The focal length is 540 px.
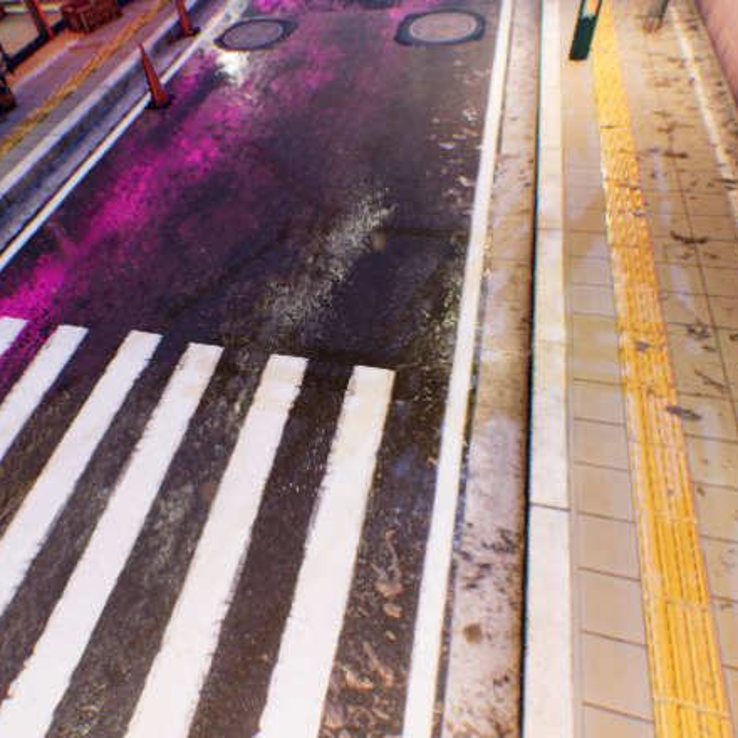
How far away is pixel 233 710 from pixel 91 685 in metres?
0.92

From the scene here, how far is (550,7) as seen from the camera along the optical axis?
8.30 meters

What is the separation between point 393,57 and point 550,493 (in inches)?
283

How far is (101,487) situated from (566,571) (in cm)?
327

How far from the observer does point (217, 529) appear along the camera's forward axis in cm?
375

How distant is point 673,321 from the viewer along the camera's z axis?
4.49 m

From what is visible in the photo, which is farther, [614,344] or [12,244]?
[12,244]

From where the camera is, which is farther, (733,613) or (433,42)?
(433,42)

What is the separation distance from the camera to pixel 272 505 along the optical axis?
3.85 meters

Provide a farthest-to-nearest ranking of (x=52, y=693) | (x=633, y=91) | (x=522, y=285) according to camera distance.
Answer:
(x=633, y=91), (x=522, y=285), (x=52, y=693)

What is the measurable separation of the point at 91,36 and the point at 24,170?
4.51 metres

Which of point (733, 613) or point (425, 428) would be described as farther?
point (425, 428)

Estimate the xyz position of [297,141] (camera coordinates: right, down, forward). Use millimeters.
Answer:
(-961, -2976, 6835)

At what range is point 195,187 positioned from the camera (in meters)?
6.35

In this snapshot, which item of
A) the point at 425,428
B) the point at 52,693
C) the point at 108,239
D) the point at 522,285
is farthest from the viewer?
the point at 108,239

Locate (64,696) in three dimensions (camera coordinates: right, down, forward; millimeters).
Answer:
(-1863, 1993, 3138)

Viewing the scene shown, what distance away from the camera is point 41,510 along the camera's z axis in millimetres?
3850

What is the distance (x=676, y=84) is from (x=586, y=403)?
4.89 metres

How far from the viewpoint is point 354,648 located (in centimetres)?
331

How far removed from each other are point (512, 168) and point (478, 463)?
373cm

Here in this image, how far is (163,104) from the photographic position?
7.62 meters

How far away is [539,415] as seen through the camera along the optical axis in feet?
13.1

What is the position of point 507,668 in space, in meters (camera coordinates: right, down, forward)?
(0.76, 1.69, 3.23)
